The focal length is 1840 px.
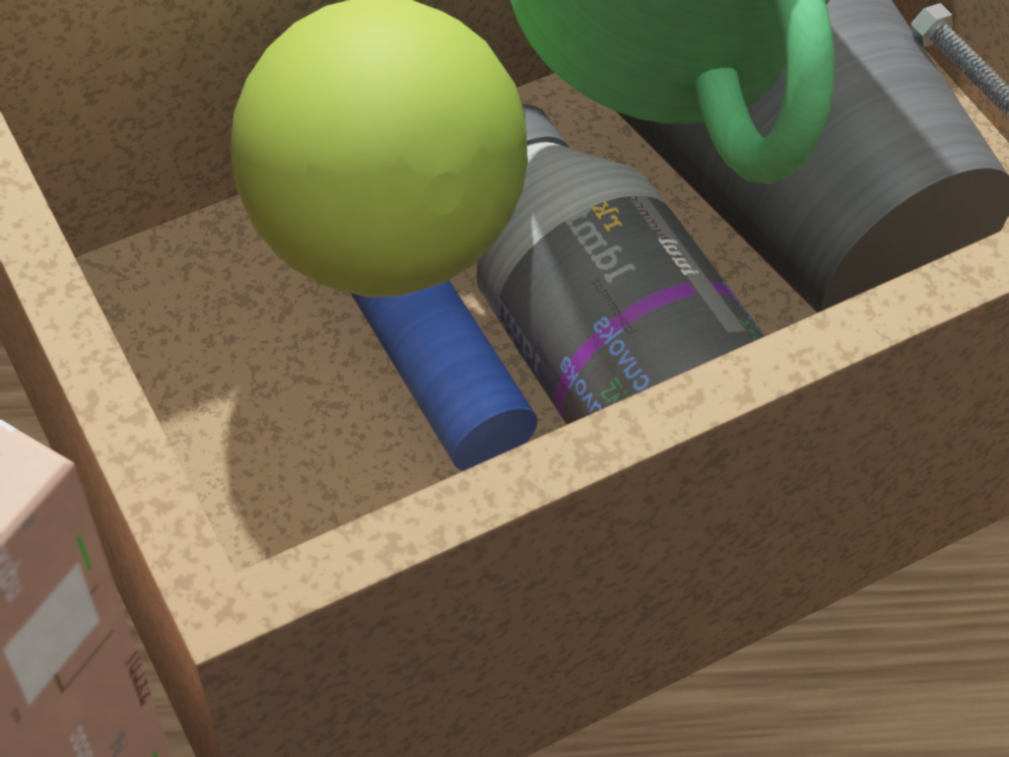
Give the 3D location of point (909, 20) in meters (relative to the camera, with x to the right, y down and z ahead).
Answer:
(0.125, -0.110, 0.565)

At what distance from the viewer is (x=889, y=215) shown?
0.44 meters

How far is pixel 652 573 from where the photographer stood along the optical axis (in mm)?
388

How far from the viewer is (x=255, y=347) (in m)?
0.50

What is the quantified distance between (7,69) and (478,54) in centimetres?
11.6

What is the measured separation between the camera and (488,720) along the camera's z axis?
1.332 feet

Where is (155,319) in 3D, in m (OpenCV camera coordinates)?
(-0.095, -0.016, 0.501)

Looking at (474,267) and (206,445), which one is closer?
(206,445)

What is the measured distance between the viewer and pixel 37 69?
1.485 ft

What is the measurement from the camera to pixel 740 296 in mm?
510

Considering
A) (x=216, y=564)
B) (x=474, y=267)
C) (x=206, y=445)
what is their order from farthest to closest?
(x=474, y=267) → (x=206, y=445) → (x=216, y=564)

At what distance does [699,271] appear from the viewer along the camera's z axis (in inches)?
17.84

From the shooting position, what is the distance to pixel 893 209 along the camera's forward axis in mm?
443

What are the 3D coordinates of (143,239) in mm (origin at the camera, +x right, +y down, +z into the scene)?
(-102, -39, 517)

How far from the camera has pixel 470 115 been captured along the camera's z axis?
0.43m

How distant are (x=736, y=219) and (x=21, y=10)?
18.6cm

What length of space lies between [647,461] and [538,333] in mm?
117

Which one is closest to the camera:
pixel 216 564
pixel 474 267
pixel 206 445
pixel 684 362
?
pixel 216 564

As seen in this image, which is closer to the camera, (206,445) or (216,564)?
(216,564)

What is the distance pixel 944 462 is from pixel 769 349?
8.6 centimetres

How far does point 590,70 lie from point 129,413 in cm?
14.7

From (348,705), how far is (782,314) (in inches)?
7.78

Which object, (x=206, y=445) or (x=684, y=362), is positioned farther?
(x=206, y=445)
